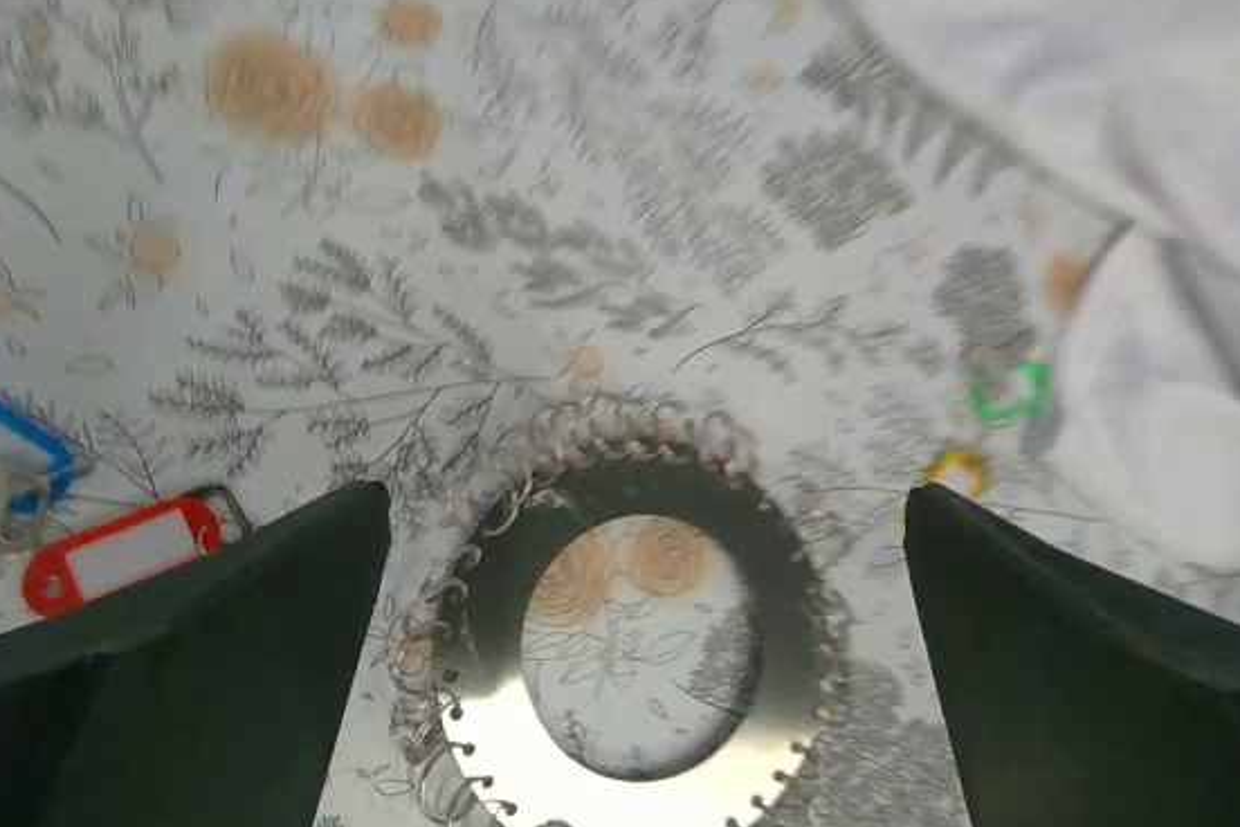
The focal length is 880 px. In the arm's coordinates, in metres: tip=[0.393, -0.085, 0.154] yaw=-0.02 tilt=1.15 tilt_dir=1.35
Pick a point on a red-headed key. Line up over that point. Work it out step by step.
Red-headed key: pixel (102, 560)
Spot straight below the gripper: (457, 546)
Gap right in the picture ≈ -0.098 m
Gap up in the picture ≈ -0.007 m
Picture right, in the arm's axes = (cos(yaw), sin(yaw)) = (cos(-0.02), sin(-0.02)) = (1.000, -0.020)
Picture up, in the arm's axes = (-sin(yaw), cos(yaw)) = (0.020, 1.000)
Move = gap right · picture right + gap up · picture up = -0.098 · (1.000, -0.020) + (-0.007) · (0.020, 1.000) = (-0.098, -0.005) m
New position = tip + move = (0.393, -0.085) + (-0.098, -0.005) = (0.295, -0.090) m
Distance to move = √((-0.098)² + (-0.005)²) = 0.098 m
Lined up before the move (within 0.02 m)? 0.098 ≥ 0.02, so no
